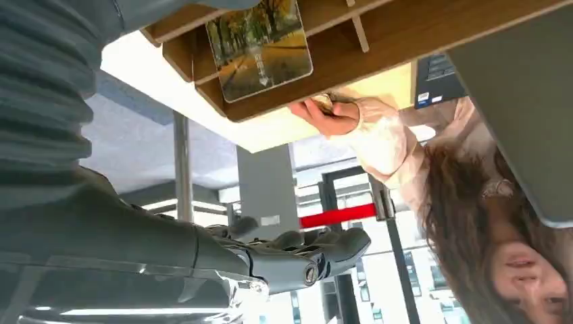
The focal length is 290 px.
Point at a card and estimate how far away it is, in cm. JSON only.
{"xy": [259, 44], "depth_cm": 15.4}
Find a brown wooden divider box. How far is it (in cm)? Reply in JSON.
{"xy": [379, 40], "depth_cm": 16.1}
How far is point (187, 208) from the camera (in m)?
1.373
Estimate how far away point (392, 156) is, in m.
0.580
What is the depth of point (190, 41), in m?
0.180
